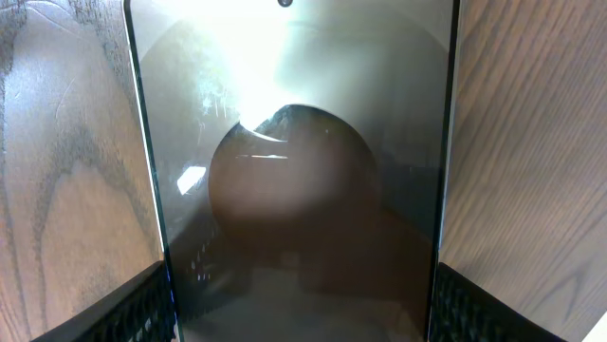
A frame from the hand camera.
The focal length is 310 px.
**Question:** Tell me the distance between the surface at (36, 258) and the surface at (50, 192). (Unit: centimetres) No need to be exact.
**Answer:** The distance from the surface at (36, 258) to the surface at (50, 192) is 5 cm.

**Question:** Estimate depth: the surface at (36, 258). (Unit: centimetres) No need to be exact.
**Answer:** From the viewpoint of this photo, the surface at (36, 258) is 20 cm away.

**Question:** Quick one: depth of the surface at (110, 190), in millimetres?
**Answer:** The surface at (110, 190) sits 188 mm from the camera.

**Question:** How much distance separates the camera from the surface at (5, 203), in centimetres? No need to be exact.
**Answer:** The range from the camera to the surface at (5, 203) is 18 cm.

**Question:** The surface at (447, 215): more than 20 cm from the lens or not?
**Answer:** yes

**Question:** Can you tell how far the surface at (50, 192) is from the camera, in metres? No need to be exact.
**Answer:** Measured from the camera, the surface at (50, 192) is 0.18 m away.

